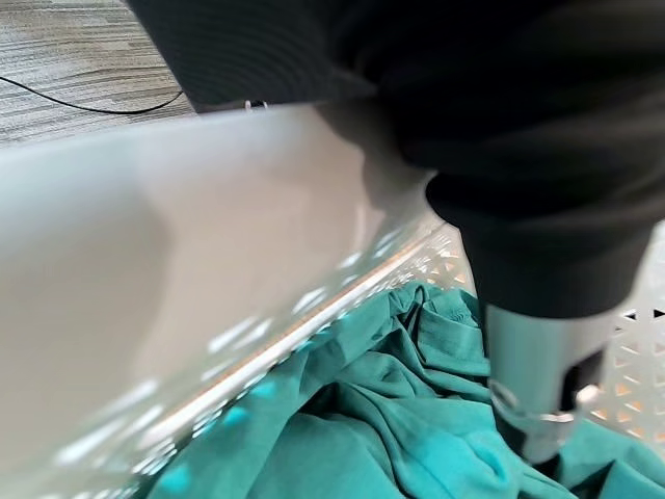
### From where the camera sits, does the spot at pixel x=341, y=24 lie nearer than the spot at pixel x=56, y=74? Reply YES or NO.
YES

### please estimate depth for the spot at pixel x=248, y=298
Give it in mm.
About 62 millimetres.

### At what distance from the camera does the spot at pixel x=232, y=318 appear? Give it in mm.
Approximately 61 millimetres.

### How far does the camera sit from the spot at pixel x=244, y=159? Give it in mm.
The depth is 47 millimetres.

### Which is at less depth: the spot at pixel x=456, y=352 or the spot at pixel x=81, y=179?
The spot at pixel x=81, y=179 is nearer the lens.

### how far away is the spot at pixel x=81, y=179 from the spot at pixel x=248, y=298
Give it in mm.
Straight line: 31 millimetres.

